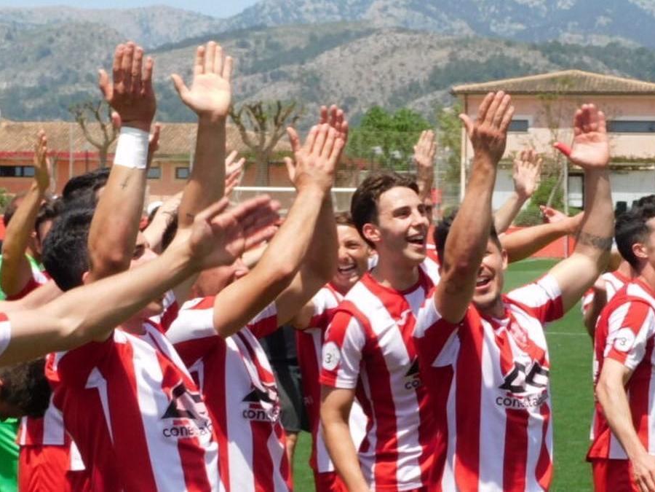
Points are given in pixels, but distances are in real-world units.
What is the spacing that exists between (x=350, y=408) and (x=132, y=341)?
1359 millimetres

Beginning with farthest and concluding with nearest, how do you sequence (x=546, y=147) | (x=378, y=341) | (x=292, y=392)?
1. (x=546, y=147)
2. (x=292, y=392)
3. (x=378, y=341)

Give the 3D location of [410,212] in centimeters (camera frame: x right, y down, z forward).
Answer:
(33, -13, 577)

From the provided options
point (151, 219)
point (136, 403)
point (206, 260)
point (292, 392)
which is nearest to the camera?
point (206, 260)

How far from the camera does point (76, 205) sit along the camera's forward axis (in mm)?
5272

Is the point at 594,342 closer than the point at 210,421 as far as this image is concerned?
No

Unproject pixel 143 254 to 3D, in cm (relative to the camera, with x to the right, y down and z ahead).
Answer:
(-62, 3, 486)

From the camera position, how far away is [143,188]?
174 inches

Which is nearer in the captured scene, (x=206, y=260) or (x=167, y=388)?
(x=206, y=260)

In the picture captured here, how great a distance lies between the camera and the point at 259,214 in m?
4.13

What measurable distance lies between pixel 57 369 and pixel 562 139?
193 feet

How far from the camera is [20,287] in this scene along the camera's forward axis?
691 centimetres

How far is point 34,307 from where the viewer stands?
4.88 metres

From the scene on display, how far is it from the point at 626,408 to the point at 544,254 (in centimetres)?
3104

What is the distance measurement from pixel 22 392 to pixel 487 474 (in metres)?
1.79

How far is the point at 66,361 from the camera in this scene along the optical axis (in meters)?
4.57

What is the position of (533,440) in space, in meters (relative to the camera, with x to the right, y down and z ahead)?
(0.80, 0.75, 5.65)

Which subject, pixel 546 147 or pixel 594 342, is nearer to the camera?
pixel 594 342

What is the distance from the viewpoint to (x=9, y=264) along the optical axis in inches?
267

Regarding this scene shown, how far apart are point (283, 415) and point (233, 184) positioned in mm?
2562

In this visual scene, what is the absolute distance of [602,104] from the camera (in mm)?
68655

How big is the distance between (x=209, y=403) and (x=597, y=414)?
9.06ft

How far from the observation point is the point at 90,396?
15.1 feet
